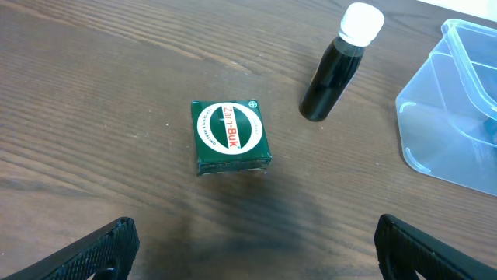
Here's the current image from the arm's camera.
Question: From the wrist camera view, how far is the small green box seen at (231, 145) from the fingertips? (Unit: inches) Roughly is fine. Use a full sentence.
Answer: The small green box seen at (231, 145) sits 5 inches from the gripper's fingertips.

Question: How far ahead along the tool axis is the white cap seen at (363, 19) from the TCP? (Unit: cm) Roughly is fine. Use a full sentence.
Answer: Moving straight along its axis, the tool tip reaches the level of the white cap seen at (363, 19) after 14 centimeters.

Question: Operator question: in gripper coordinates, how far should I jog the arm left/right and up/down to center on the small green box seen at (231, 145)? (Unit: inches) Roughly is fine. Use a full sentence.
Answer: In gripper coordinates, pointing the fingers straight at the small green box seen at (231, 145) calls for a shift of 1 inch left and 1 inch down.

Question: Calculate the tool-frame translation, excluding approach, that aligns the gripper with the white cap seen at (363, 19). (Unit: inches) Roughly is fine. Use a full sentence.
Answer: In the end effector's frame, pointing the fingers straight at the white cap seen at (363, 19) calls for a shift of 3 inches right and 3 inches up.

